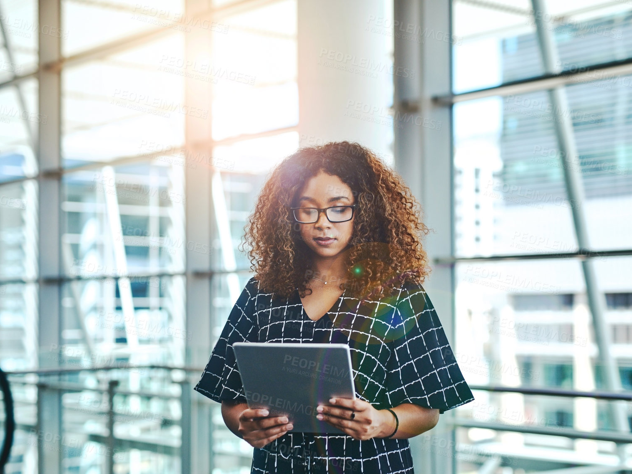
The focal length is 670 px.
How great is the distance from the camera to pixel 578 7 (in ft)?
10.8

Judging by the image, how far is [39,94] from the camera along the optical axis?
6.09 metres

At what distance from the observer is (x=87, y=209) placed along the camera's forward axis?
248 inches

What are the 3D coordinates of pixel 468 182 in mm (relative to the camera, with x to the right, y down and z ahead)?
(799, -284, 3505)

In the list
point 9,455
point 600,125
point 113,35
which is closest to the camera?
point 9,455

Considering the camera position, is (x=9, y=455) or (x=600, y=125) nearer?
(x=9, y=455)

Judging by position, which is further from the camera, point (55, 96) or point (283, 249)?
point (55, 96)

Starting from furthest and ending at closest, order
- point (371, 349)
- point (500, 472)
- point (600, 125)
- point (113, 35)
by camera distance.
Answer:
point (113, 35), point (600, 125), point (500, 472), point (371, 349)

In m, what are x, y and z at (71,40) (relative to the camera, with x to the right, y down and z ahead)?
(-2.18, -1.75, 6.05)

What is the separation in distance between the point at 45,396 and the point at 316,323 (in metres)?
2.95

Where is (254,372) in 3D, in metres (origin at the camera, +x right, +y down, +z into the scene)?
(-0.12, 0.26, 1.29)

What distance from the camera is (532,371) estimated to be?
3.47 metres

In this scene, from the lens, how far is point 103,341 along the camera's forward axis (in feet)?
20.4

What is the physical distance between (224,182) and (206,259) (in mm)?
598

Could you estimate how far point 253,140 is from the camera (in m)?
4.73

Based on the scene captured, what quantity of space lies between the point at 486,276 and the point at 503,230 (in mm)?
256

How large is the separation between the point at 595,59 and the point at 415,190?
3.43ft

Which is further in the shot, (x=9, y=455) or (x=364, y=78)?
(x=364, y=78)

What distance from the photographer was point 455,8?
139 inches

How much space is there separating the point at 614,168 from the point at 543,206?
38 cm

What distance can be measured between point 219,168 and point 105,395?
197 cm

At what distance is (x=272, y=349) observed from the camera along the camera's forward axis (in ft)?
4.08

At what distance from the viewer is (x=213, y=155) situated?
192 inches
